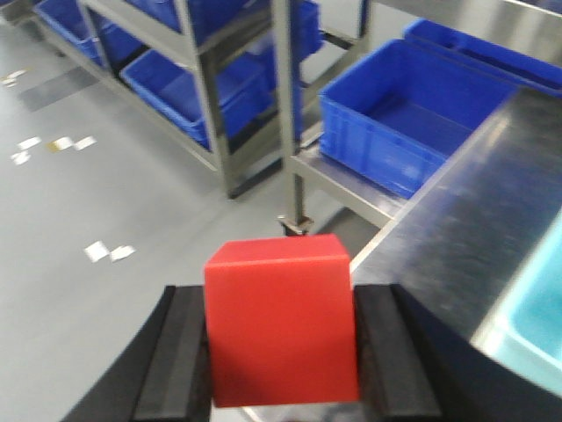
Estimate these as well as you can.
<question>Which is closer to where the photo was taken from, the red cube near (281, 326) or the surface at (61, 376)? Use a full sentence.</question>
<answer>Of the surface at (61, 376) and the red cube near (281, 326), the one nearer the lens is the red cube near (281, 326).</answer>
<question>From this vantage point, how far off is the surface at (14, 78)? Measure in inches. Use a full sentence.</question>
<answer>From where the picture was taken, the surface at (14, 78) is about 80.8 inches away.</answer>
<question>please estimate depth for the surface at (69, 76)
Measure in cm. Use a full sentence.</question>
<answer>From the viewpoint of this photo, the surface at (69, 76) is 205.3 centimetres away.</answer>
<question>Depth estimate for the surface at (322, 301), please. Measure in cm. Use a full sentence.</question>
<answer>The range from the camera to the surface at (322, 301) is 10.3 centimetres.</answer>
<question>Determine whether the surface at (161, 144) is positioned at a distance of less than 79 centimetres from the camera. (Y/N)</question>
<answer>N</answer>
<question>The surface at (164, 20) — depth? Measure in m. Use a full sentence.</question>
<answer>Seen from the camera, the surface at (164, 20) lies at a depth of 1.136 metres.</answer>
